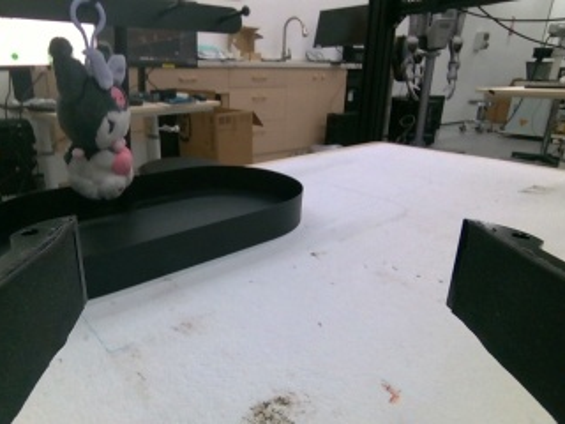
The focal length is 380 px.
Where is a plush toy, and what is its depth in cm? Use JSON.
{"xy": [94, 113], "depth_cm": 30.4}
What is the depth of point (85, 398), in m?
0.166
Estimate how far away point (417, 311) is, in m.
0.229
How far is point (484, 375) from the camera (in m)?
0.179
